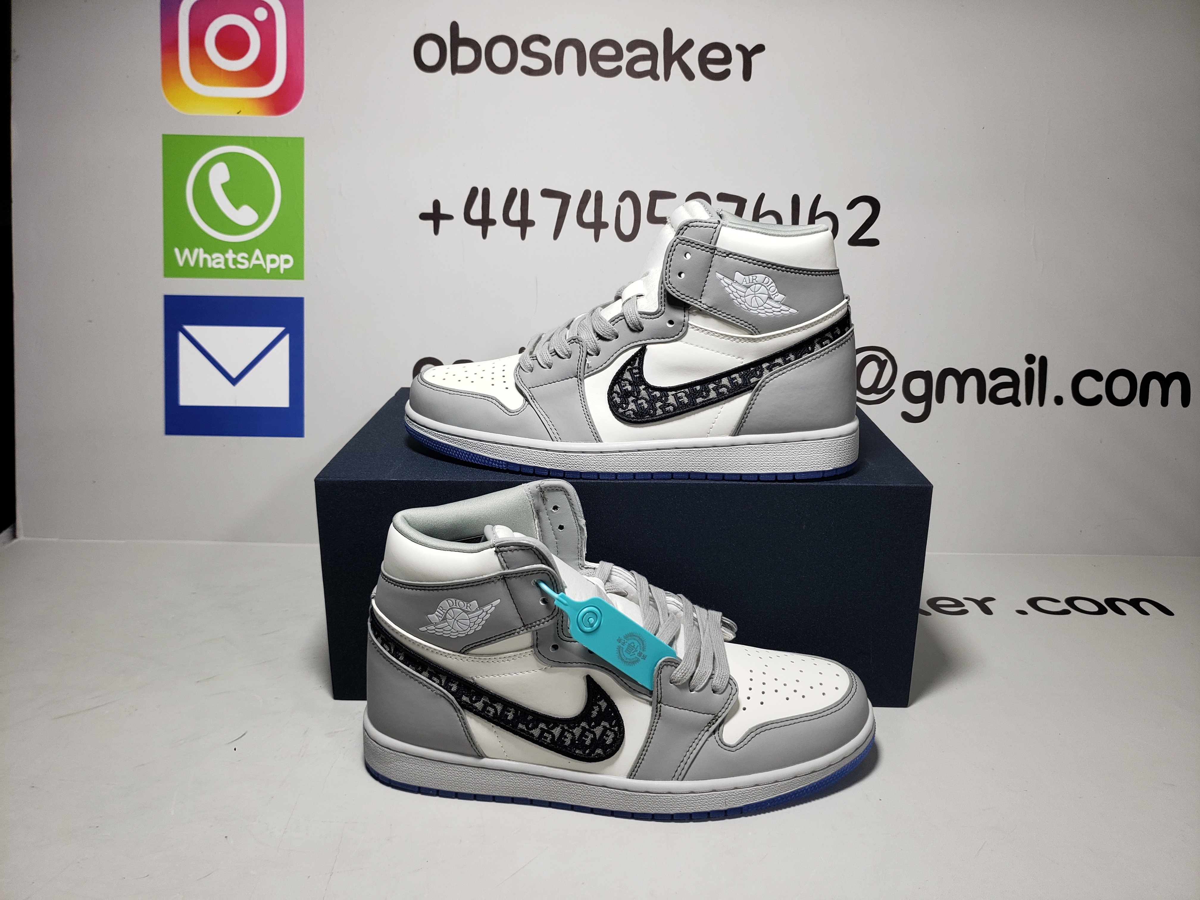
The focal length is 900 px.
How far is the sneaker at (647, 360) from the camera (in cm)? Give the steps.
Edges: (409, 388), (856, 388)
True size across the view ≈ 27.5 cm
Apparent size = 856 - 409 = 447 px
Depth = focal length * true size / apparent size = 900 * 27.5 / 447 = 55.4 cm
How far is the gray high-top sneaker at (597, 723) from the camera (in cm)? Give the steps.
Edges: (367, 643), (871, 704)
True size across the view ≈ 28.0 cm
Apparent size = sqrt((871 - 367)^2 + (704 - 643)^2) = 508 px
Depth = focal length * true size / apparent size = 900 * 28.0 / 508 = 49.6 cm
